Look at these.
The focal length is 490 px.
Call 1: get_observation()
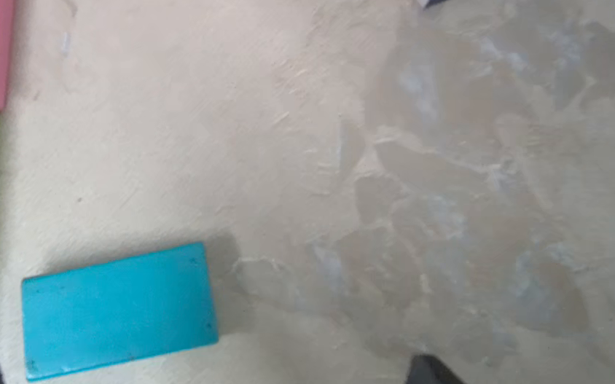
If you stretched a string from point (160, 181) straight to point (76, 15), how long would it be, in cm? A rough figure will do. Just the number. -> 8
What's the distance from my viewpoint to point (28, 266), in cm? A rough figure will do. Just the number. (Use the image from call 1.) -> 16
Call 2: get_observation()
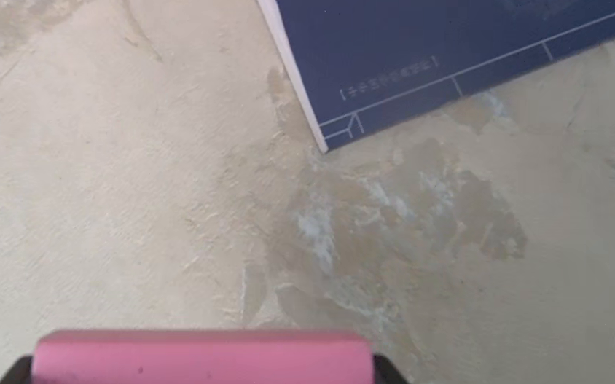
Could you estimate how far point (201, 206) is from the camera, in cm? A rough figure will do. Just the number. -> 20
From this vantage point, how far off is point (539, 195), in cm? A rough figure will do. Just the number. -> 25
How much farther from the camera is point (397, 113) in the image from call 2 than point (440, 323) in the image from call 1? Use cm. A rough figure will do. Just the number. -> 4
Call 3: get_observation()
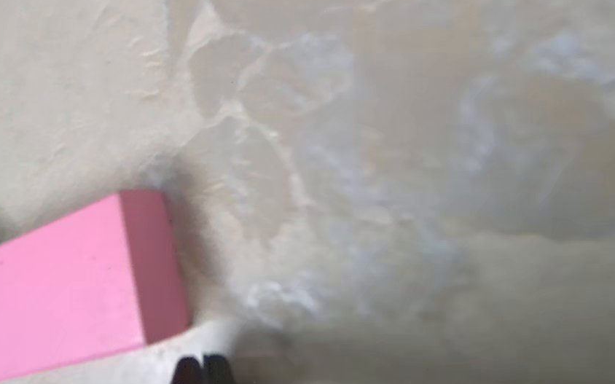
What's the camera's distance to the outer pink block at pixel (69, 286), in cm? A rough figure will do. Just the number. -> 10
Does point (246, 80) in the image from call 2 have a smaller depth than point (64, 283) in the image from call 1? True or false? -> false
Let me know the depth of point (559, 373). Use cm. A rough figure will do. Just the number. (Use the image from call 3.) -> 8
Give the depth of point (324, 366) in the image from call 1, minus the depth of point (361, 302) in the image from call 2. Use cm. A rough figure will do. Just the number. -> -4
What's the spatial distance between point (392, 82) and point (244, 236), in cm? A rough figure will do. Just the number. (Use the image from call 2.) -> 9
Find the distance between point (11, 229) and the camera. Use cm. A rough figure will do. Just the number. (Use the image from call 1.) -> 17
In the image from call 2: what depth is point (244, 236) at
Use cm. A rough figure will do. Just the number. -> 21
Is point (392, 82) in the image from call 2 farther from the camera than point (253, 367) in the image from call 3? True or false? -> true
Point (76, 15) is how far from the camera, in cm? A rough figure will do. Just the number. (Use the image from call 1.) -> 18
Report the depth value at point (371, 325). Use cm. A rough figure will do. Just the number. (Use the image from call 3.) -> 9
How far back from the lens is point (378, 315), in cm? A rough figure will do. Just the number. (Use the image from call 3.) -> 9
